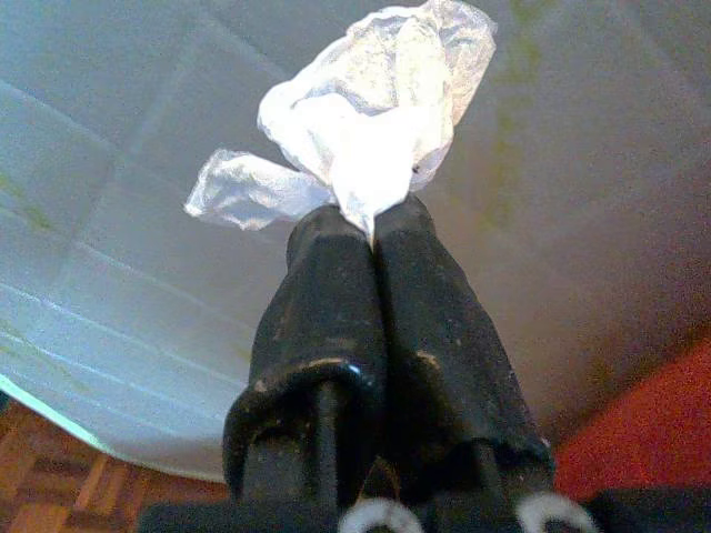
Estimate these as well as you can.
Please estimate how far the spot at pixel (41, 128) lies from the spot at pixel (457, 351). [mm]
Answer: About 272 millimetres
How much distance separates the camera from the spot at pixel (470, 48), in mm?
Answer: About 103 millimetres
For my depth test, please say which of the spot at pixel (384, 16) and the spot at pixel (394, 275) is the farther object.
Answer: The spot at pixel (384, 16)
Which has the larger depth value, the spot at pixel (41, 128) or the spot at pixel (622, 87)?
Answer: The spot at pixel (41, 128)
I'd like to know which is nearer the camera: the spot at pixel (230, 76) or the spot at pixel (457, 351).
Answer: The spot at pixel (457, 351)
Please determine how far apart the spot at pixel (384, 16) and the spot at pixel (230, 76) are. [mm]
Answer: About 134 millimetres
